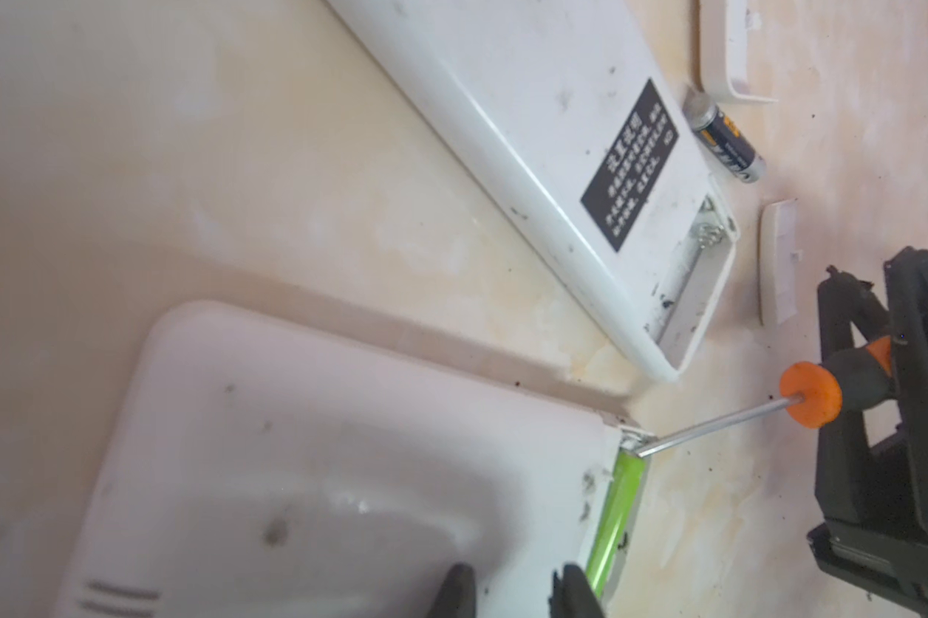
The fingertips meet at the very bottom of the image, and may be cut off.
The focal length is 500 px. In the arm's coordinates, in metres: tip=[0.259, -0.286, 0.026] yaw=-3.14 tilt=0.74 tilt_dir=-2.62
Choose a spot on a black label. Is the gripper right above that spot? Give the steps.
Black label: pixel (635, 159)
Going straight down, the gripper lands at: (484, 578)
Error right in the picture ≈ 0.045 m
Error up in the picture ≈ 0.081 m
Picture right, in the arm's axes = (cos(yaw), sin(yaw)) = (cos(-3.14), sin(-3.14)) = (-1.000, -0.002)
Picture up, in the arm's axes = (-sin(yaw), cos(yaw)) = (0.002, -1.000)
Move = error right · picture right + error up · picture up = 0.045 · (-1.000, -0.002) + 0.081 · (0.002, -1.000) = (-0.045, -0.081) m
Target = tip + move = (0.259, -0.286) + (-0.045, -0.081) = (0.214, -0.367) m
Length of the move = √((-0.045)² + (-0.081)²) = 0.093 m
Lined up (within 0.02 m)? 0.093 ≥ 0.02, so no
